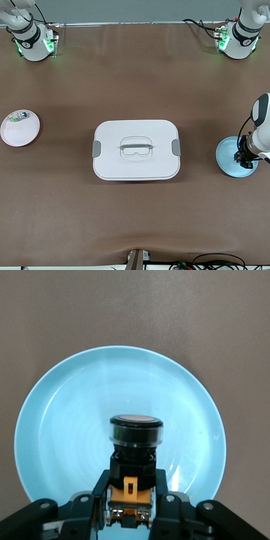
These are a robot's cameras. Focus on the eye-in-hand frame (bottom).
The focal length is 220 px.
(1) Camera distance of the round blue plate seen at (66, 416) (m)? Leave out the unit.
Solution: 0.205
(2) Give the 3D distance separating the round blue plate seen at (66, 416) and the orange switch seen at (136, 433). Give it in m. Leave out the unit.
Solution: 0.101
(3) depth of point (17, 336)
Give it in m. Leave out the unit.
Solution: 0.202
(4) Which is further into the scene, point (67, 358) or the orange switch seen at (136, 433)?
Solution: point (67, 358)
(5) Quick check: how far is point (108, 386) from point (231, 321) (m)? Leave out the unit.
Solution: 0.123
(6) Point (149, 443) or point (94, 296): which one is nearer the camera?
Solution: point (149, 443)
(7) how far is it point (67, 358) to point (149, 443)
Give it in m. Leave out the unit.
Solution: 0.101
